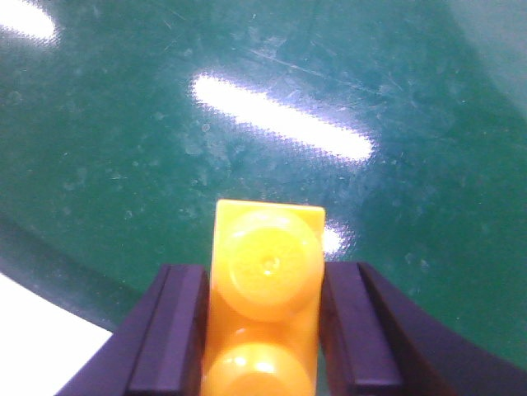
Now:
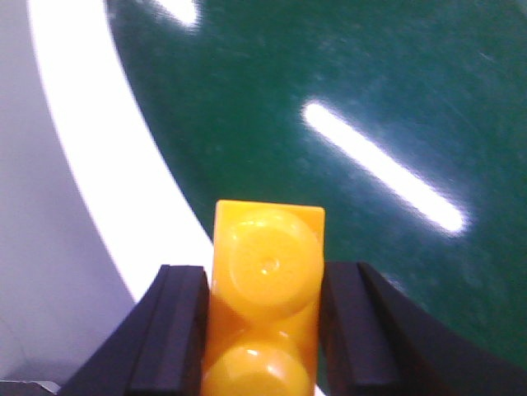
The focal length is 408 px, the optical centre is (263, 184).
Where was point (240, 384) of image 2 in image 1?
moved
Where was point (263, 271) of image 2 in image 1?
moved
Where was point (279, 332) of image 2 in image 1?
moved
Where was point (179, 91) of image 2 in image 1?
out of view
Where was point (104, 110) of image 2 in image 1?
out of view
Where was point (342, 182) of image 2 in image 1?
[81, 94]
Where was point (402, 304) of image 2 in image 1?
on the gripper
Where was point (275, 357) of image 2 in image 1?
moved
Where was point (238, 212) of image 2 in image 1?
moved
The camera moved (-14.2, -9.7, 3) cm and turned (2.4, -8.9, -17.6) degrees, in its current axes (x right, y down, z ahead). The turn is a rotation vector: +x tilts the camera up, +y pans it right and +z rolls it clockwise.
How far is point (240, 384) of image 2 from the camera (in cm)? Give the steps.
In image 1: it moved, so can't triangulate
Estimated depth ≈ 9.8 cm
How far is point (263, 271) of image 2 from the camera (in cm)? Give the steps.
In image 1: it moved, so can't triangulate
Estimated depth ≈ 10.1 cm
